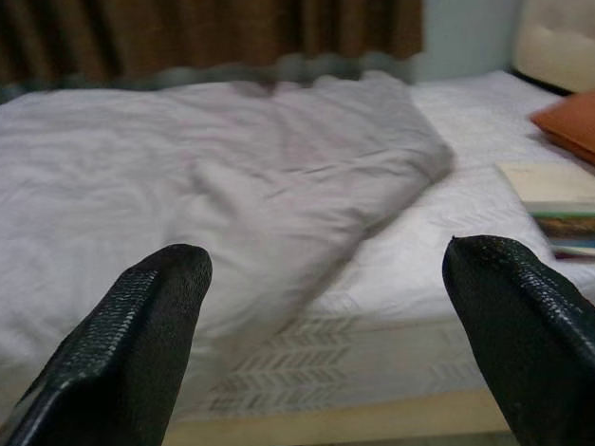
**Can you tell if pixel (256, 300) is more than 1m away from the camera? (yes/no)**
No

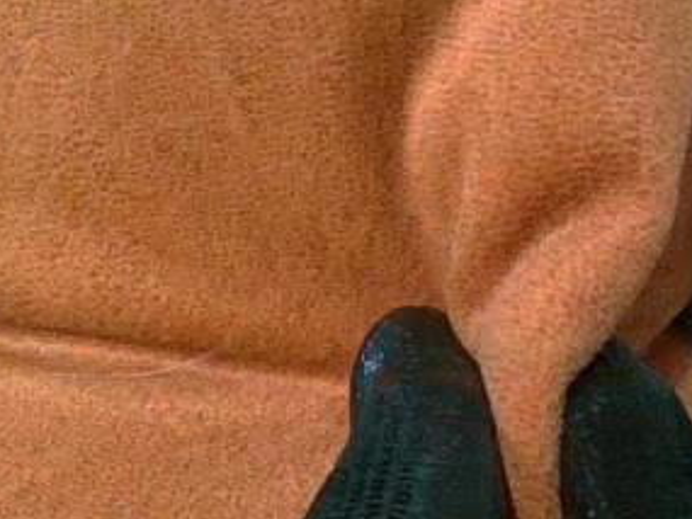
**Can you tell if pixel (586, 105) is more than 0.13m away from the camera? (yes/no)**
No

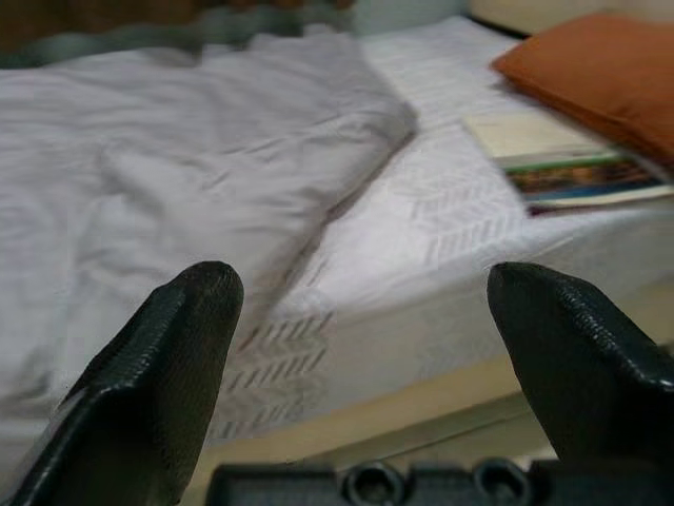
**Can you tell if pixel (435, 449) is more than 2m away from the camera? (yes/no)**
No

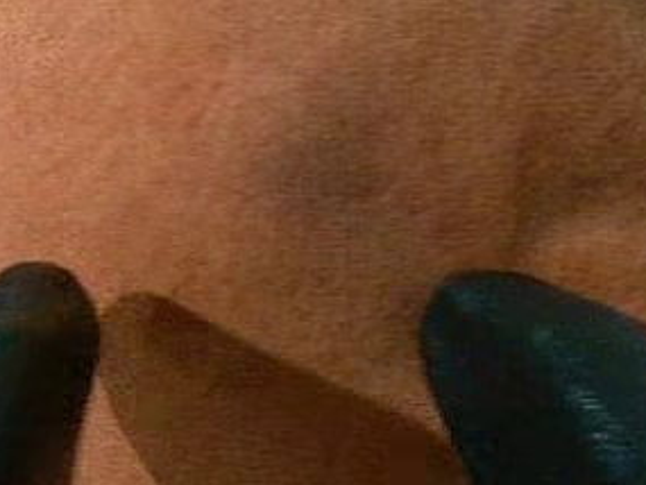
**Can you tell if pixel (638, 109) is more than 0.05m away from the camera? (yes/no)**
Yes

